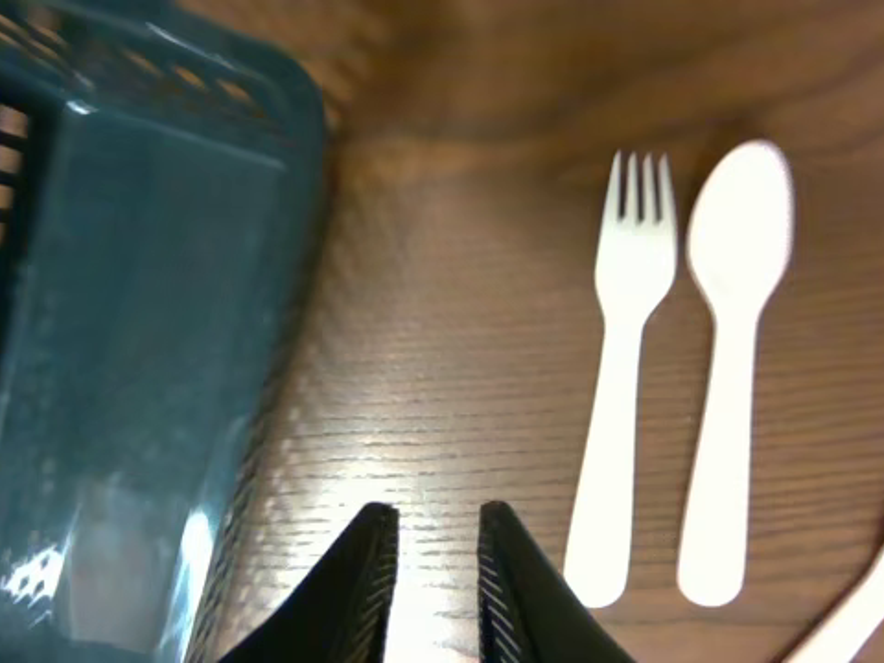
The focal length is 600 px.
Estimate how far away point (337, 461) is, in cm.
21.9
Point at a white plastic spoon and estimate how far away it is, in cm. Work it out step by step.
Position in the image: (741, 221)
Opposite edges: (694, 600), (752, 141)
Size in the image = sqrt((752 - 694)^2 + (600 - 141)^2) = 463 px
Real size: about 16.2 cm
Depth = focal length * real size / size in the image = 600 * 16.2 / 463 = 21.0 cm
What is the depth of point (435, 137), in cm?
20.5
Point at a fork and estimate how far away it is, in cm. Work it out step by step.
Position in the image: (638, 229)
Opposite edges: (598, 606), (648, 155)
Size in the image = sqrt((648 - 598)^2 + (606 - 155)^2) = 454 px
Real size: about 16.2 cm
Depth = focal length * real size / size in the image = 600 * 16.2 / 454 = 21.4 cm
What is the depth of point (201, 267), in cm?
21.3
